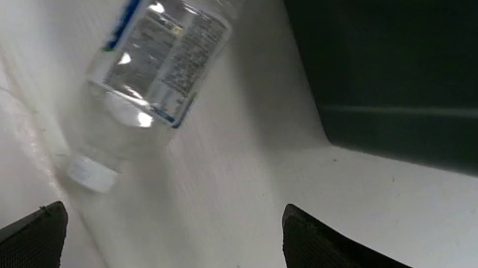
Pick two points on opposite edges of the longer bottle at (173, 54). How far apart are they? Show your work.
True size ≈ 5.7 cm
Opposite edges: (118, 24), (206, 73)
Size in pixels = √((206 - 118)² + (73 - 24)²) = 101 px
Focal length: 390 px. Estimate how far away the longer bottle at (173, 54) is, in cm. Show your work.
Depth = focal length · true size / size in pixels = 390 · 5.7 / 101 = 22.0 cm
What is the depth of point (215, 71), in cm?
28.6
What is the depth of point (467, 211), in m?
0.342
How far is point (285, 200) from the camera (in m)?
0.308
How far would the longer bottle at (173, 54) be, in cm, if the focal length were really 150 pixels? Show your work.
Depth = focal length · true size / size in pixels = 150 · 5.7 / 101 = 8.5 cm
